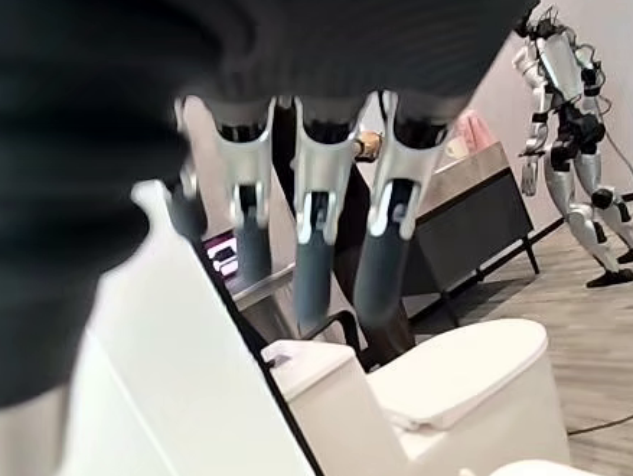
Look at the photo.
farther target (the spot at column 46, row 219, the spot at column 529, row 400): The spot at column 529, row 400
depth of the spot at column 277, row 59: 8.9 cm
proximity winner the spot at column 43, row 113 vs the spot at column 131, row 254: The spot at column 43, row 113
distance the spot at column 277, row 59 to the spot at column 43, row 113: 4.5 cm
